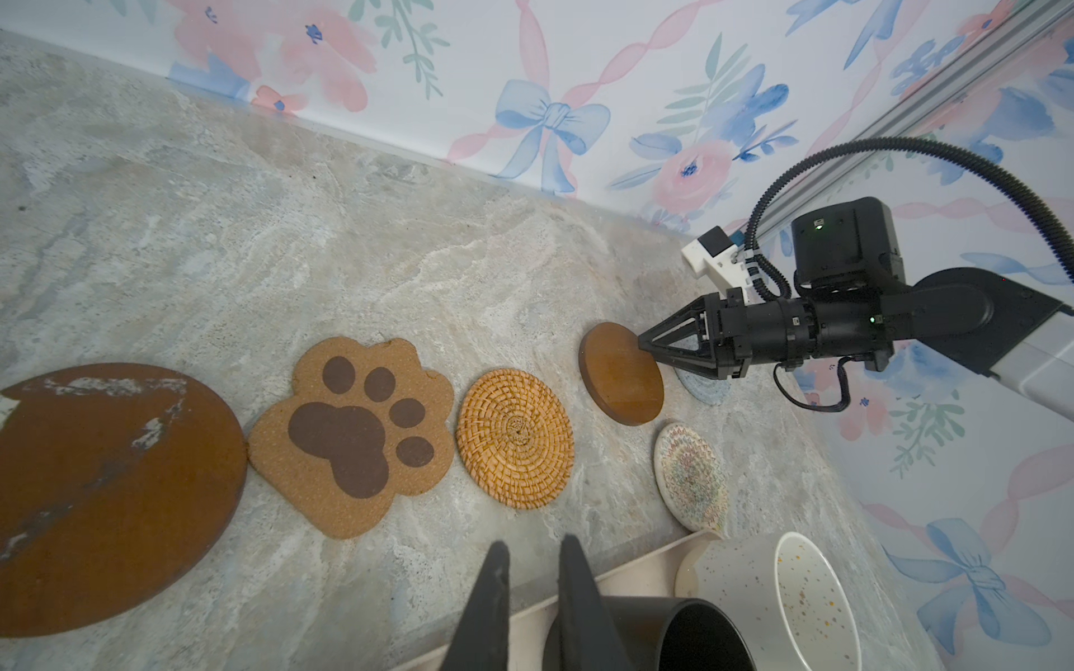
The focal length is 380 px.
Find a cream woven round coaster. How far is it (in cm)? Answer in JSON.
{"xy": [688, 464], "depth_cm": 39.2}
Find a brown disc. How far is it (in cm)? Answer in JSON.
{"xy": [121, 441], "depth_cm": 18.0}
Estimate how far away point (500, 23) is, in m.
0.336
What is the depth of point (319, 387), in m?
0.240
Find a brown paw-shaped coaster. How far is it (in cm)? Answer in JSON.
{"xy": [352, 443], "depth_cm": 23.6}
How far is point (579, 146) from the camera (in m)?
0.476
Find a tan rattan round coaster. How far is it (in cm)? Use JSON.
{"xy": [516, 439], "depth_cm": 29.9}
